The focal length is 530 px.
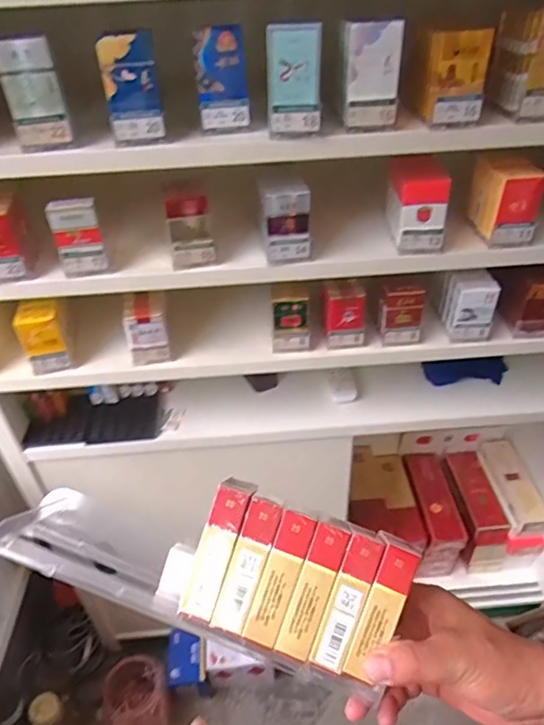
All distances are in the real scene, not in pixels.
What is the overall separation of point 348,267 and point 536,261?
264 mm

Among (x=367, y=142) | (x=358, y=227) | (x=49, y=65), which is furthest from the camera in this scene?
(x=358, y=227)

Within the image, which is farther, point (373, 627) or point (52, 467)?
point (52, 467)

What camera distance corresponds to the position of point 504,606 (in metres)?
1.45

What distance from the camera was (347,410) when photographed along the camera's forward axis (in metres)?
0.98

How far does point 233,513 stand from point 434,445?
1348mm

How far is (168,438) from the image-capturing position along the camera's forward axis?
944 mm

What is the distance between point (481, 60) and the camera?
0.59 meters

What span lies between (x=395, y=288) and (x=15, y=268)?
0.54 m

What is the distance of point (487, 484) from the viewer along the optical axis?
4.848ft

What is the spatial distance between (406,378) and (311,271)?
36.6 centimetres

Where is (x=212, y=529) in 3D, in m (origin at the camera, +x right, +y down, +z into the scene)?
(-0.040, 0.112, 0.357)

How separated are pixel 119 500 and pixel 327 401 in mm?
445

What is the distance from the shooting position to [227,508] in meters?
0.36

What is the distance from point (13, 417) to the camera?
0.90m

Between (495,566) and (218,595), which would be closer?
(218,595)

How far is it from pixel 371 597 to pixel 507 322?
0.64m

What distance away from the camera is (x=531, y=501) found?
1.38m

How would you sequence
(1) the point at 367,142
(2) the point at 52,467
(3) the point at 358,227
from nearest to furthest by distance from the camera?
(1) the point at 367,142
(3) the point at 358,227
(2) the point at 52,467

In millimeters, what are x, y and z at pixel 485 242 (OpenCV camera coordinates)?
(302, -170, 751)

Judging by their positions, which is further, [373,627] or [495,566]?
[495,566]

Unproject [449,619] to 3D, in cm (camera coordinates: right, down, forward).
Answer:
(12.3, 17.8, 36.9)

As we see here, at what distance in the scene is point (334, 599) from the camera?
348mm
